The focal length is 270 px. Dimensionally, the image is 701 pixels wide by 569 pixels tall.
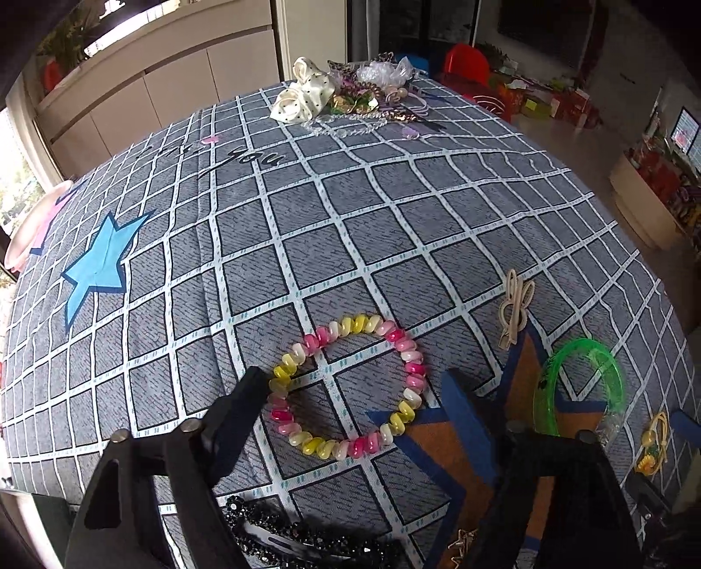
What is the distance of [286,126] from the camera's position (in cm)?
23.8

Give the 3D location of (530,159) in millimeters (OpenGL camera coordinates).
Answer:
(202, 160, -229)

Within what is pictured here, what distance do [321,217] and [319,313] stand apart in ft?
0.22

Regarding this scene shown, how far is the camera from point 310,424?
0.11 metres

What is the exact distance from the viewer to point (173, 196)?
0.616 ft

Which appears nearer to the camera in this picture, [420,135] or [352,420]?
[352,420]

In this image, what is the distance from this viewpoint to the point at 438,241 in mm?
160

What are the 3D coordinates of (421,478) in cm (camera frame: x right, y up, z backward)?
(3.0, -7.9, -9.8)

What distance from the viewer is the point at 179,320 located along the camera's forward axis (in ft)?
0.43

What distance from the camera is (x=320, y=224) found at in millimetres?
165

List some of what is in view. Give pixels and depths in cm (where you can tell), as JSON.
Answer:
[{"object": "gold bow clip", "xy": [515, 307], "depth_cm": 13.7}, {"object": "grid tablecloth", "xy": [307, 219], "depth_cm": 16.7}, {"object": "black beaded clip", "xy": [307, 543]}]

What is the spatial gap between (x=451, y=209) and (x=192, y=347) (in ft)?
0.61

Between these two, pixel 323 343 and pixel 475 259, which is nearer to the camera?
pixel 323 343

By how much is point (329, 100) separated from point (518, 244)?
24.1cm

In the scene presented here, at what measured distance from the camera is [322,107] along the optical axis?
0.784ft

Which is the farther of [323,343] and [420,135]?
[420,135]

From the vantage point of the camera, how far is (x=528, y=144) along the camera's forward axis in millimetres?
247

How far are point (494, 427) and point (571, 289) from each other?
0.14 m
